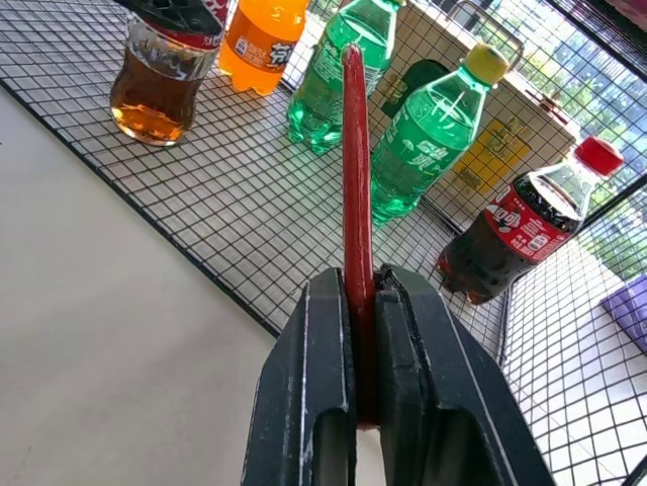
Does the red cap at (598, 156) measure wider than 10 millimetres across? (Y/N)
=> Y
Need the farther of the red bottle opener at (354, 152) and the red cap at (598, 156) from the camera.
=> The red cap is further away.
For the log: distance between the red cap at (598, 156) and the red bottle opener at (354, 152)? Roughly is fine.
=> roughly 26 centimetres
